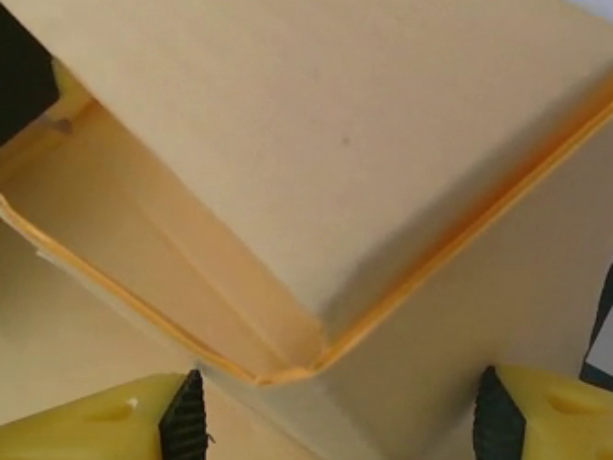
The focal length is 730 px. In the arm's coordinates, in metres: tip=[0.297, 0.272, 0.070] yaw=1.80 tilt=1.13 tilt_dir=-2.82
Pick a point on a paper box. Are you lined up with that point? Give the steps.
Paper box: pixel (346, 172)
Going straight down, the gripper lands at: (339, 410)
Gap right in the image: about 0.010 m
Gap up in the image: about 0.007 m
Image right, in the arm's axes = (cos(yaw), sin(yaw)) = (cos(1.80), sin(1.80)) = (-0.227, 0.974)
Image up, in the arm's axes = (-sin(yaw), cos(yaw)) = (-0.974, -0.227)
Move = gap right * image right + gap up * image up = 0.010 * (-0.227, 0.974) + 0.007 * (-0.974, -0.227) = (-0.009, 0.008) m
Goal = tip + move = (0.297, 0.272) + (-0.009, 0.008) = (0.288, 0.280) m
Length of the move = sqrt((-0.009)^2 + 0.008^2) = 0.012 m
Lined up (within 0.02 m)? 0.012 < 0.02, so yes
